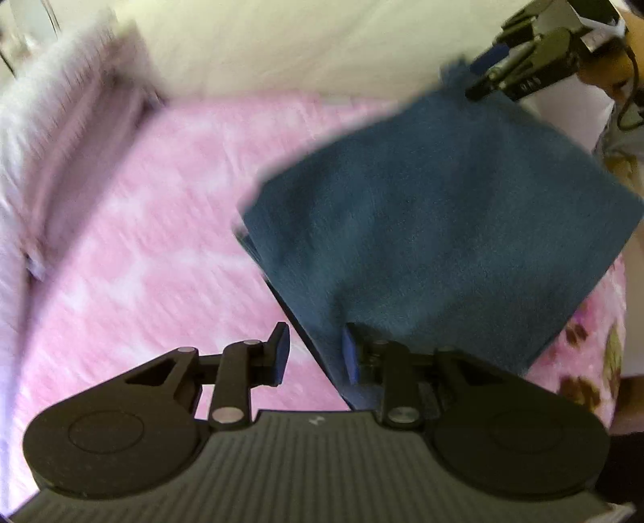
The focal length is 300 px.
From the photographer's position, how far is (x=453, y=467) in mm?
46

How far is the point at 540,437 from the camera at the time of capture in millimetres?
46

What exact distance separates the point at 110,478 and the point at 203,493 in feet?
0.064

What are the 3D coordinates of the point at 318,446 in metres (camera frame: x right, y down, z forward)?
(0.000, 0.038, 0.055)

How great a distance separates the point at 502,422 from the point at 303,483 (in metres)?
0.048

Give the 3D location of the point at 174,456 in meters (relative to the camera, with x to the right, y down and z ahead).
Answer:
(-0.031, 0.040, 0.048)

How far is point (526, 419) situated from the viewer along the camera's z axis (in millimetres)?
54

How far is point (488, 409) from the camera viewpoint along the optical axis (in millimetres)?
61

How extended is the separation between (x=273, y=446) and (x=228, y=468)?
11mm

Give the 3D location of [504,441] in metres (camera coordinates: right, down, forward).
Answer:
(0.041, 0.039, 0.049)

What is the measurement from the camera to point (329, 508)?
40mm

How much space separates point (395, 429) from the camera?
0.061 meters

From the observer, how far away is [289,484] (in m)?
0.045

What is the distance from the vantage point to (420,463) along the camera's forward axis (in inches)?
1.94

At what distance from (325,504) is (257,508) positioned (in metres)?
0.012

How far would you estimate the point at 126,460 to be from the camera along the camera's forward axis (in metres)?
0.043

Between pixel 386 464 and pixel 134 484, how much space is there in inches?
1.98
